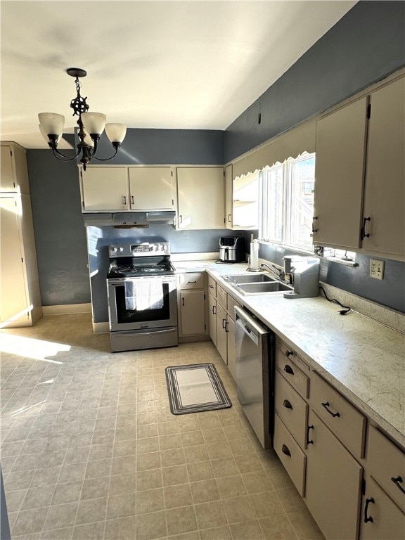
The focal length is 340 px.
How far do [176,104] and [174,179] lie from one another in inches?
41.5

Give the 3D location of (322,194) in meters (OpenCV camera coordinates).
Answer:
(0.67, -0.42, 1.88)

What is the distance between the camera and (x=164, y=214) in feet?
13.2

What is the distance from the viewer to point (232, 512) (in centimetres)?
177

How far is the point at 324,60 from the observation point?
1.92m

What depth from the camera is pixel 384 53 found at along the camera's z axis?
1.47m

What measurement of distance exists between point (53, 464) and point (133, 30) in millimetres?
2599

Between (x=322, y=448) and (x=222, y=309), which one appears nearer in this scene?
(x=322, y=448)

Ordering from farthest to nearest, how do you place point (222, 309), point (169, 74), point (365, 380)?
point (222, 309), point (169, 74), point (365, 380)

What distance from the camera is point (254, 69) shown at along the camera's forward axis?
7.72 ft

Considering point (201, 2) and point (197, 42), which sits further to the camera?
point (197, 42)

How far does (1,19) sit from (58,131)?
611 millimetres

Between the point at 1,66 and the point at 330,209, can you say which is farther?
the point at 1,66

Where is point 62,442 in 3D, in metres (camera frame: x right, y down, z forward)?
(-0.96, 1.19, 2.32)

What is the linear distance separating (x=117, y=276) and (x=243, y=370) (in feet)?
6.14

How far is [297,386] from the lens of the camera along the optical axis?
1.66 metres

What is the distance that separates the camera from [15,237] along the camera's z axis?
4.48 meters

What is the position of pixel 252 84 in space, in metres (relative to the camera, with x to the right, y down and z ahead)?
(0.39, -1.46, 2.65)

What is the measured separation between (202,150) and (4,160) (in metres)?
2.51

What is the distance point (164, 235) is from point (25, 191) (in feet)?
6.90

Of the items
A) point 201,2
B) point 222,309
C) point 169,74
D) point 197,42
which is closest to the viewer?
point 201,2

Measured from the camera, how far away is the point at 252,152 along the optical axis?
307cm

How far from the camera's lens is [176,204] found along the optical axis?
4.09 metres
